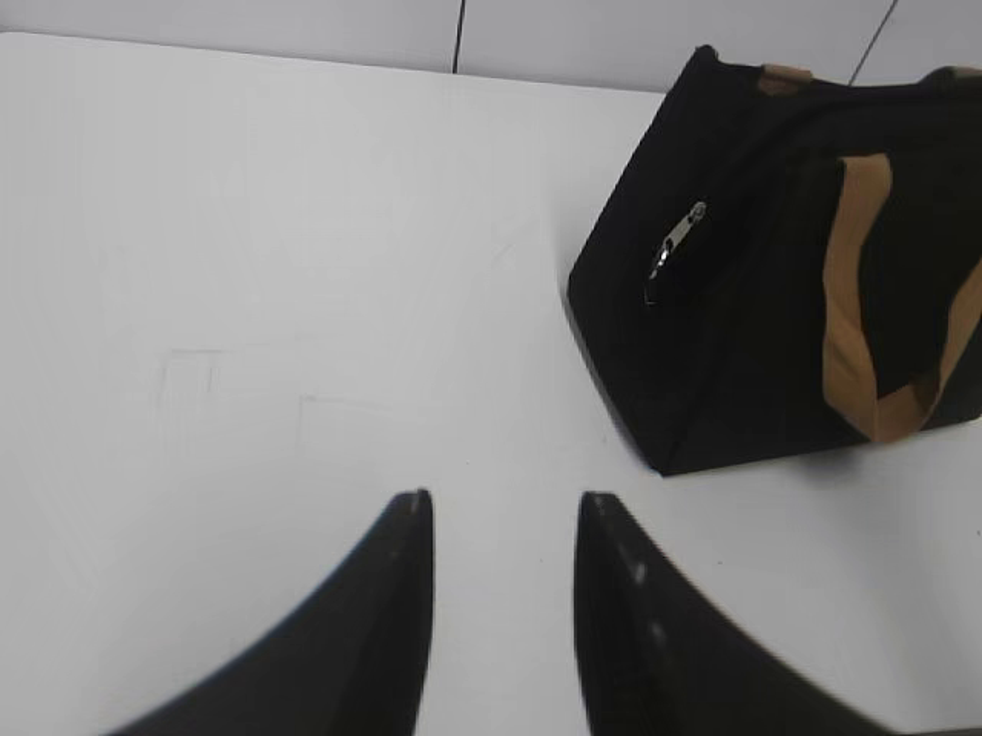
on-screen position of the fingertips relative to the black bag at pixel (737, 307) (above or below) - below
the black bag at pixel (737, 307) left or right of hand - right
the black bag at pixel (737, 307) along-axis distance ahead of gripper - 23.6 cm
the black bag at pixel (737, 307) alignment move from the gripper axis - right by 10.9 cm / down by 3.4 cm
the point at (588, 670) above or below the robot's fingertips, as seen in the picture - below
